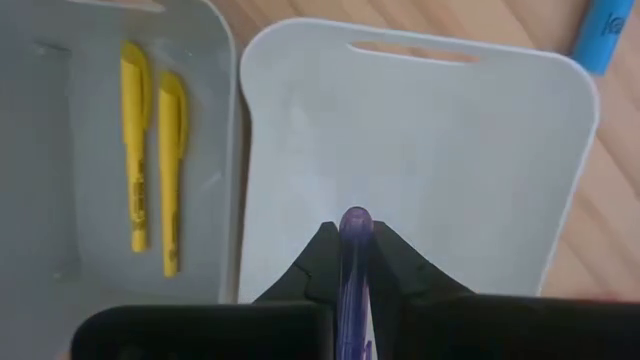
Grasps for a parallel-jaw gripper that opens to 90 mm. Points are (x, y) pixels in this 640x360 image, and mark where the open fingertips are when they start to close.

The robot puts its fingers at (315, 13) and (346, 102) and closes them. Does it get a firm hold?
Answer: Yes

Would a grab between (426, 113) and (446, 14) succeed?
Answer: Yes

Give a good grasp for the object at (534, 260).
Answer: [[391, 122], [400, 16]]

